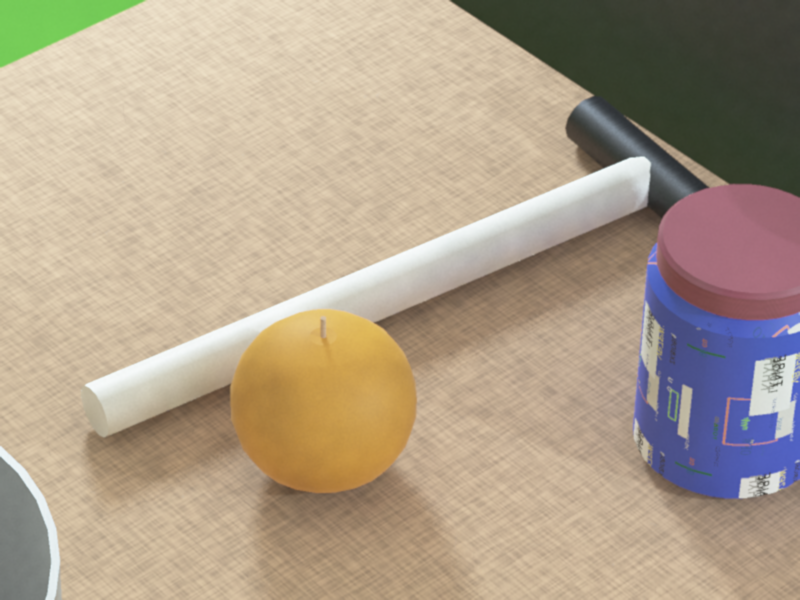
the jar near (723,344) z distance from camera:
1.22 metres
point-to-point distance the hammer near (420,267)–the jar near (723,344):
0.19 metres
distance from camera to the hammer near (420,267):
1.36 metres
